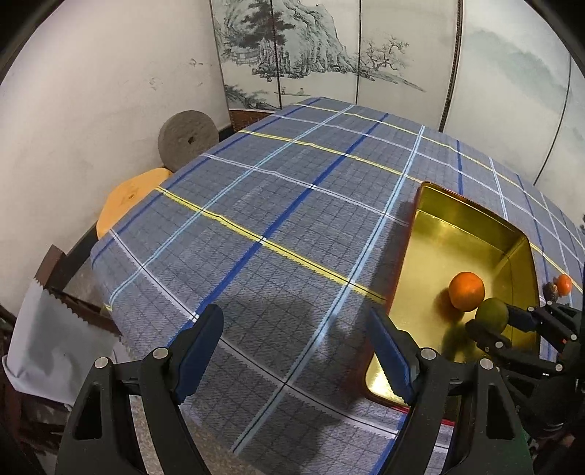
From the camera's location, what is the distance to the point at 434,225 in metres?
0.243

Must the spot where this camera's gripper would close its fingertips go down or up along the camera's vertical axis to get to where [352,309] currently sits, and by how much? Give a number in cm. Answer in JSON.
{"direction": "down", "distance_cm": 2.1}

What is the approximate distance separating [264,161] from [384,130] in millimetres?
285

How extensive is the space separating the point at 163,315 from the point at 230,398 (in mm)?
105

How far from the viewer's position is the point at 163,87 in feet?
3.223

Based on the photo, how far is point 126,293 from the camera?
20.3cm

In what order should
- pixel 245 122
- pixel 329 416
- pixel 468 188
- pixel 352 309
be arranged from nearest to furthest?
pixel 329 416 → pixel 352 309 → pixel 468 188 → pixel 245 122

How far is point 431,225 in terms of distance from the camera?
0.797 ft

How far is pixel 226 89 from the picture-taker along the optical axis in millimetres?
1309

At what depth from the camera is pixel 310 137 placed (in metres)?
0.394

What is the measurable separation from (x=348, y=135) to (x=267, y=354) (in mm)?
407

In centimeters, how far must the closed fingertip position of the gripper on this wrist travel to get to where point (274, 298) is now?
7.3

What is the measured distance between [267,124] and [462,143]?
50.2 centimetres

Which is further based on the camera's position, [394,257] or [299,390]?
[394,257]

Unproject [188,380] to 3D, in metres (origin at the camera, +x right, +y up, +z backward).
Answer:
(-0.038, -0.049, -0.065)

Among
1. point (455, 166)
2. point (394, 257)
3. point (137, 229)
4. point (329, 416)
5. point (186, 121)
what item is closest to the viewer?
point (329, 416)

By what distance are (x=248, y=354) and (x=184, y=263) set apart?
4.90 inches

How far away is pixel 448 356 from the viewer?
0.495 feet

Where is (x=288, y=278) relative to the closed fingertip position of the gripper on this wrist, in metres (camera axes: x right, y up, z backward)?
(-0.004, 0.005, -0.083)

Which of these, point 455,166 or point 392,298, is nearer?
point 392,298

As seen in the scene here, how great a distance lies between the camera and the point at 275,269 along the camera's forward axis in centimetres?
21.9

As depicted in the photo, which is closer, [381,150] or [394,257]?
[394,257]

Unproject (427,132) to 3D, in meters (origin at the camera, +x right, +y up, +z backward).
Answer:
(0.337, 0.287, -0.433)

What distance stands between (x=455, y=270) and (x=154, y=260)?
1.150 feet

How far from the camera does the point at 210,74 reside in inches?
46.48

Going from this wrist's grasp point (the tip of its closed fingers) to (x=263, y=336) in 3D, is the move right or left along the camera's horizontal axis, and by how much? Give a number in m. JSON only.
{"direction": "left", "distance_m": 0.025}

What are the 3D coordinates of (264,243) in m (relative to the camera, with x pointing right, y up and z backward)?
(-0.031, 0.004, -0.240)
